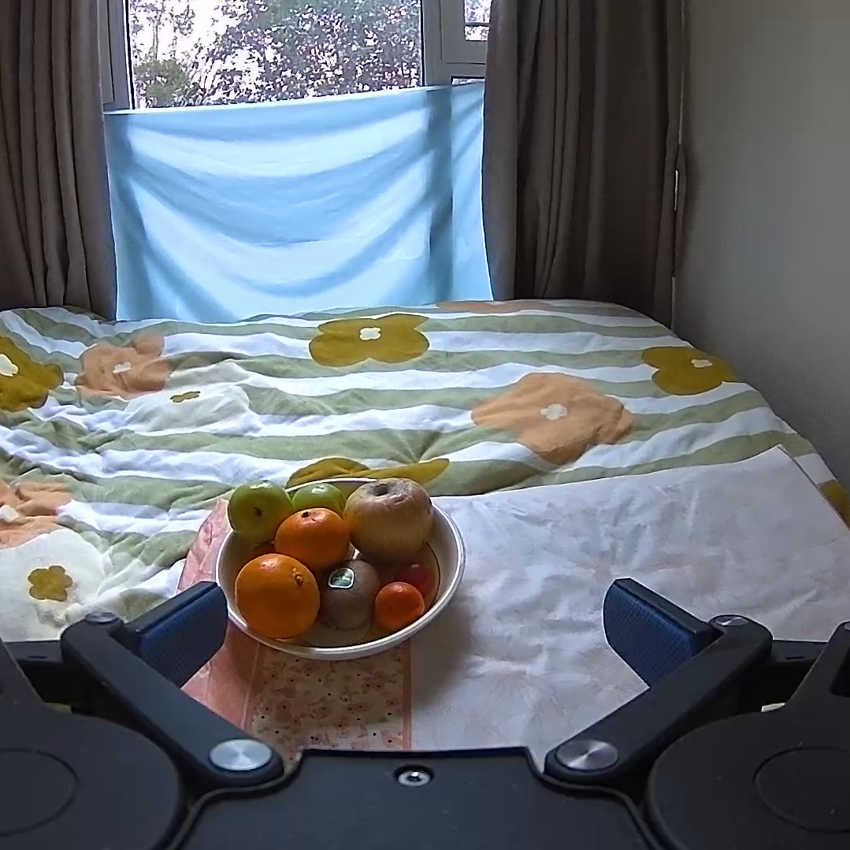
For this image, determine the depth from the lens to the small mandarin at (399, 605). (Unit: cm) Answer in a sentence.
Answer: The distance between the lens and the small mandarin at (399, 605) is 41cm.
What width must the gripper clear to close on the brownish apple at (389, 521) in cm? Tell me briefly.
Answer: The brownish apple at (389, 521) is roughly 7cm across.
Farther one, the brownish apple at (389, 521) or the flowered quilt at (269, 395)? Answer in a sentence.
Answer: Comparing the flowered quilt at (269, 395) and the brownish apple at (389, 521), the more distant object is the flowered quilt.
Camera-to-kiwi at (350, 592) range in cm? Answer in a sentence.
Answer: The kiwi at (350, 592) has a depth from the camera of 41cm.
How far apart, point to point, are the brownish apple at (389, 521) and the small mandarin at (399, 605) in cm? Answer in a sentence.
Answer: The real-world distance between the brownish apple at (389, 521) and the small mandarin at (399, 605) is approximately 7cm.
